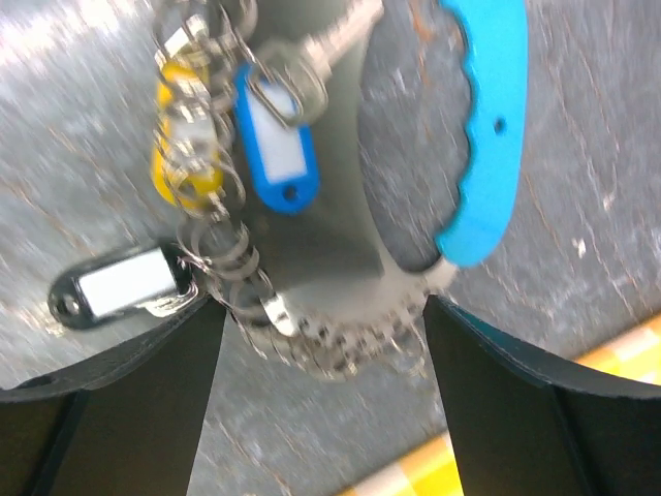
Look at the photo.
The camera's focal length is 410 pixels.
<question>If you're looking at the blue-tagged key at (x=273, y=145) in the image and want to look at the black-and-white tag at (x=118, y=288) next, which way do you shift your gaze, right or left?</question>
<answer>Left</answer>
<question>If the image were flipped so that left becomes right, which side of the black-and-white tag at (x=118, y=288) would the blue-tagged key at (x=273, y=145) be on, right or left?</question>
<answer>Left</answer>
<question>Reading the photo row by row from the top, which of the black-and-white tag at (x=118, y=288) or the yellow tag at (x=181, y=155) would you reach first?</question>
<answer>The yellow tag</answer>
